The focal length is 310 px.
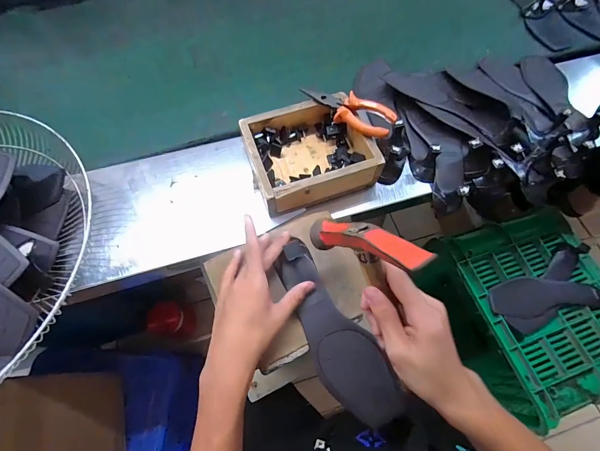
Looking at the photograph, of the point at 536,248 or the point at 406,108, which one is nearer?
the point at 406,108

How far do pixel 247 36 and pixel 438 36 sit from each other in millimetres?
422

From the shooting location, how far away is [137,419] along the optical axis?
2.638 feet

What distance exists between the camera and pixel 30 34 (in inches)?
28.82

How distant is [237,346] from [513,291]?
594 millimetres

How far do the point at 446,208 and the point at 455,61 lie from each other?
33.9cm

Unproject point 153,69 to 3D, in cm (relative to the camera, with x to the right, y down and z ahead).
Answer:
(-32.9, -34.9, 68.4)

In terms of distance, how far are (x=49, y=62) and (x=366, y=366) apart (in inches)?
35.46

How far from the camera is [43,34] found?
2.388ft

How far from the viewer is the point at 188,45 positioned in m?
0.704

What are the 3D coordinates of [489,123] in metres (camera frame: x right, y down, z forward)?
(0.315, -0.170, 0.509)

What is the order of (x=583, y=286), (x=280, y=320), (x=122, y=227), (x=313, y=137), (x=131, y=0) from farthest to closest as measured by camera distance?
(x=131, y=0) > (x=583, y=286) > (x=313, y=137) > (x=122, y=227) > (x=280, y=320)

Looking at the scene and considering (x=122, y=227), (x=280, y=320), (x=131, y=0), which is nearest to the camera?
(x=280, y=320)

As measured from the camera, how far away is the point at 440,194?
0.484 metres

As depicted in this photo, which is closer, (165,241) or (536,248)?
(165,241)

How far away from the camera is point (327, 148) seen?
506mm

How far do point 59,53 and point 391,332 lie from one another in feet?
2.988

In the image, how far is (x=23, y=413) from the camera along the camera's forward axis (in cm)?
52.0

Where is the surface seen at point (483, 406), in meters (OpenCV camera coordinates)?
(0.166, 0.163, 0.276)

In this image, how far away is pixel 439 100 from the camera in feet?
1.831

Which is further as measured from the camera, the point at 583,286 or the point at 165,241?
the point at 583,286

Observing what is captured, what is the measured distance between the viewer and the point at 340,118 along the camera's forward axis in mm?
462

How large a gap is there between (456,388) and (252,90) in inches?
23.33
